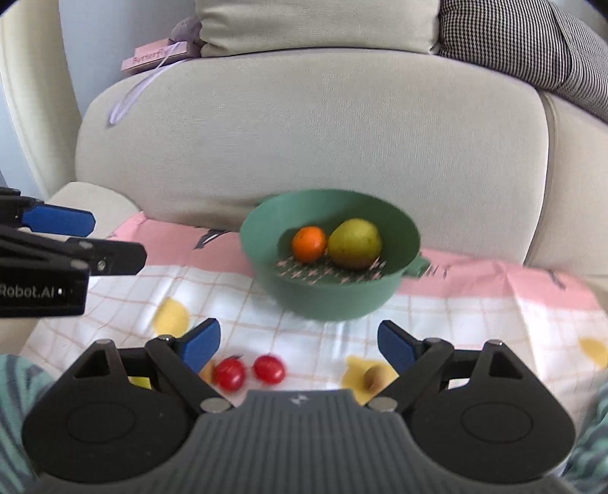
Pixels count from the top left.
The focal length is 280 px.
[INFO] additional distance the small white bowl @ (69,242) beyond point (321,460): Not in this picture
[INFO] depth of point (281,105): 371 millimeters
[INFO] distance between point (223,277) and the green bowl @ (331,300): 176 millimeters
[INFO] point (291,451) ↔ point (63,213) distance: 185 millimeters
